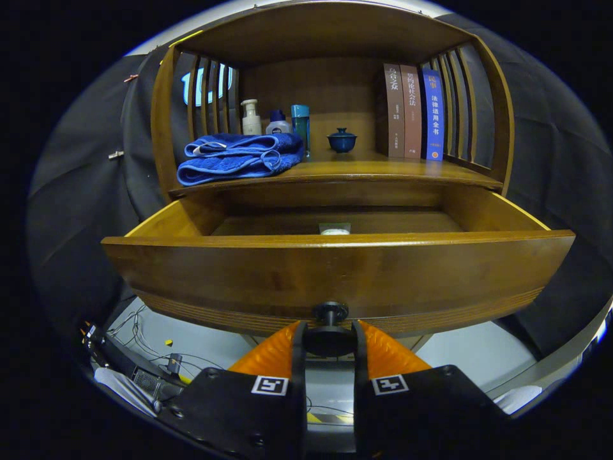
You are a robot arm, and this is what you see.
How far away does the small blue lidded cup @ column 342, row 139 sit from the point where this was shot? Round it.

Estimated at 17 inches.

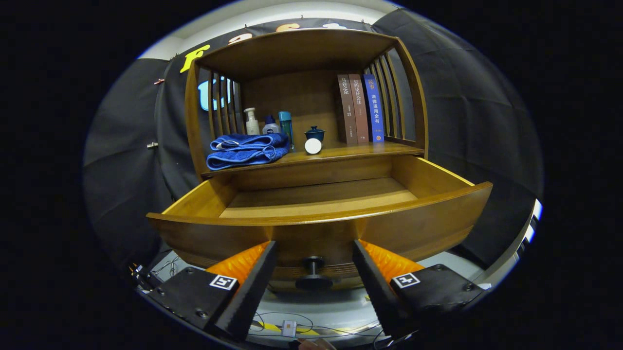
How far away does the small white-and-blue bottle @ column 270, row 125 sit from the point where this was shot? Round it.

Estimated at 20 inches.

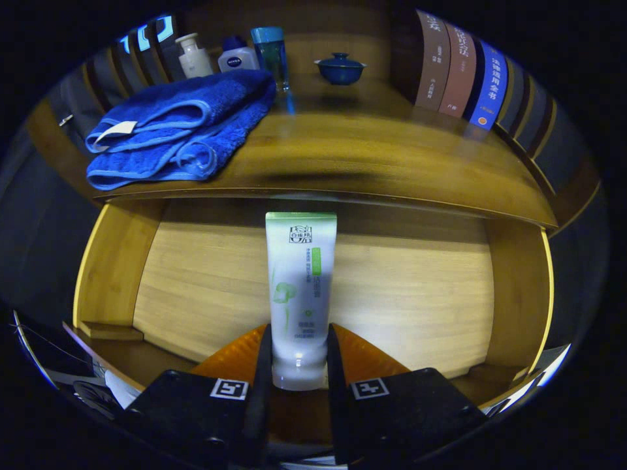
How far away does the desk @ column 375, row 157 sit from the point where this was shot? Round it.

Estimated at 6 inches.

